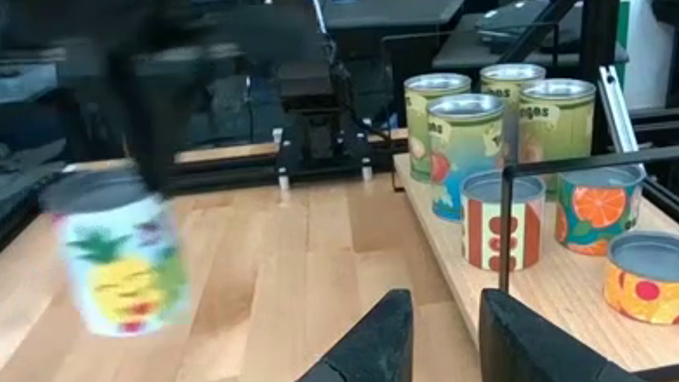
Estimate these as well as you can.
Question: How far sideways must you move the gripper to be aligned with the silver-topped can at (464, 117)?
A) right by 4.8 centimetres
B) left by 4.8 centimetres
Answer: A)

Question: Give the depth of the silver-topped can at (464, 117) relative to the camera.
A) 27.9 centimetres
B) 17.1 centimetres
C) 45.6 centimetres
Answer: C)

